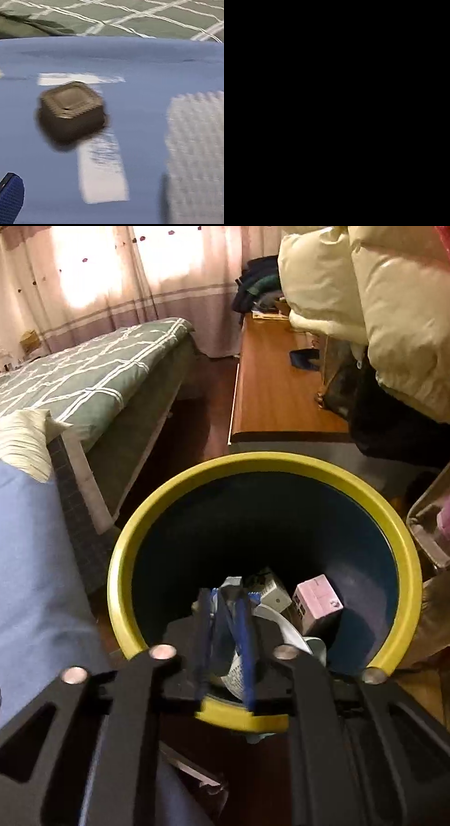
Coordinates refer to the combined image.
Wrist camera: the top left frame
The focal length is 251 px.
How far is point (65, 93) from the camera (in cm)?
27.3
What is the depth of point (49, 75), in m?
0.35
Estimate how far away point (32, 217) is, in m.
0.18
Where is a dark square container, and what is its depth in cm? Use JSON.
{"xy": [72, 115], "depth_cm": 24.6}
